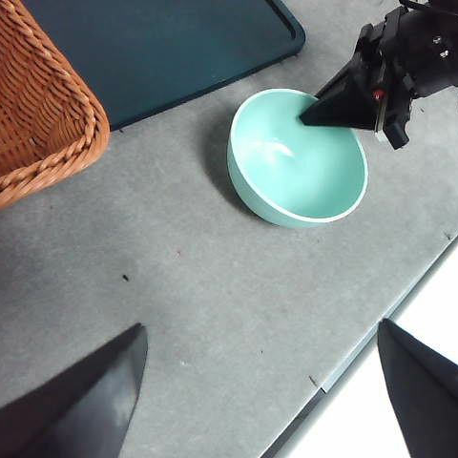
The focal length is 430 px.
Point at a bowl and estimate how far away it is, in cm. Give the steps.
Position in the image: (291, 162)
Opposite edges: (297, 91), (297, 227)
Size in pixels = 227 - 91 = 136 px
True size ≈ 11.7 cm
Distance = focal length · true size / size in pixels = 430 · 11.7 / 136 = 37.0 cm
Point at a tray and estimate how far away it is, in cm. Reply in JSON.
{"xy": [161, 48], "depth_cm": 39.4}
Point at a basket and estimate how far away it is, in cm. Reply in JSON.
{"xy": [9, 135], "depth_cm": 30.4}
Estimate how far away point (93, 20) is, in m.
0.376
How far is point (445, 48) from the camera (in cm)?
29.9
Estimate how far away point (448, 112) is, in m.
0.532
